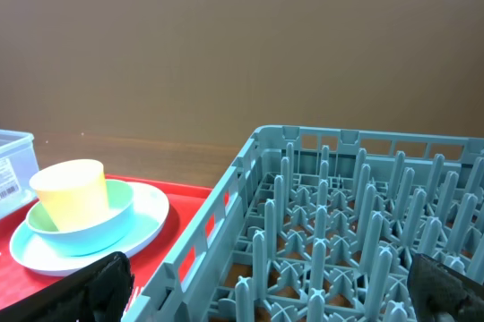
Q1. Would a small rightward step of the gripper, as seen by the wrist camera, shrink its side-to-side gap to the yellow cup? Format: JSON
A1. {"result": "no"}

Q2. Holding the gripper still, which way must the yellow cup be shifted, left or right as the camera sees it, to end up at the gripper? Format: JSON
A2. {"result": "right"}

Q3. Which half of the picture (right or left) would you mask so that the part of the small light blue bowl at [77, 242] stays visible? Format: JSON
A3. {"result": "right"}

